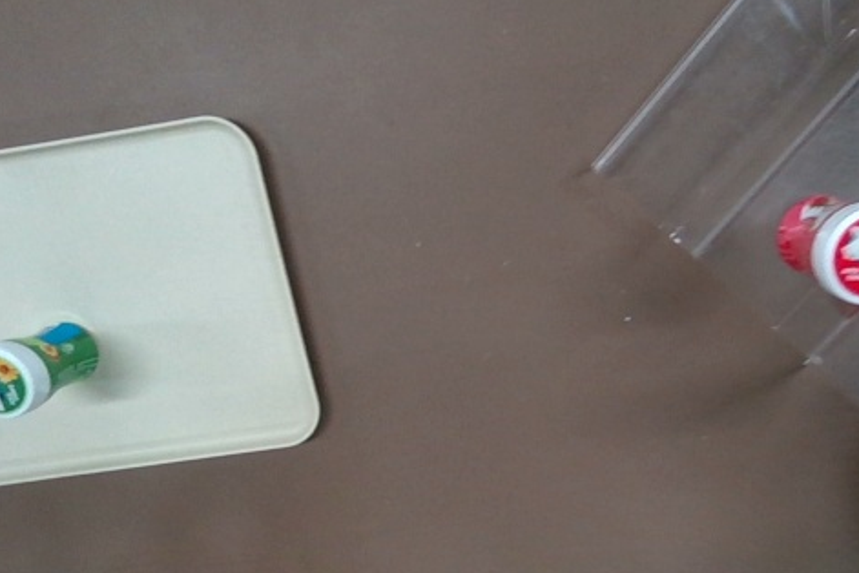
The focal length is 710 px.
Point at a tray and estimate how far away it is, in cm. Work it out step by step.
Pixel: (137, 223)
Edges: (85, 138), (130, 467)
Span in the image = sqrt((130 - 85)**2 + (467 - 138)**2) = 332 px
Real span ~ 27.2 cm
Depth = focal length * real span / span in the image = 710 * 27.2 / 332 = 58.2 cm
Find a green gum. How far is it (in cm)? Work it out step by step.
Pixel: (26, 369)
Edges: (20, 338), (41, 406)
Span in the image = sqrt((41 - 20)**2 + (406 - 338)**2) = 71 px
Real span ~ 5.2 cm
Depth = focal length * real span / span in the image = 710 * 5.2 / 71 = 52.0 cm
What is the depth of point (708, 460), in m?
0.598
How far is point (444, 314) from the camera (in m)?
0.564
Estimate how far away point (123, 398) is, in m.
0.585
